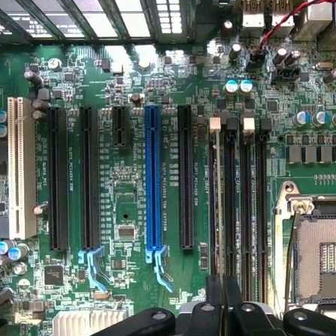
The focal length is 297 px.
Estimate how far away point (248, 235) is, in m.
0.193
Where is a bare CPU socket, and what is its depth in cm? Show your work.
Pixel: (331, 249)
Endpoints: (332, 216), (332, 301)
Apparent span = 301 − 216 = 85 px
Physical span ≈ 5.7 cm
Distance from the camera = focal length × physical span / apparent span = 297 × 5.7 / 85 = 19.9 cm
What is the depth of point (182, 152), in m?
0.189
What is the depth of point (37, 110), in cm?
18.3
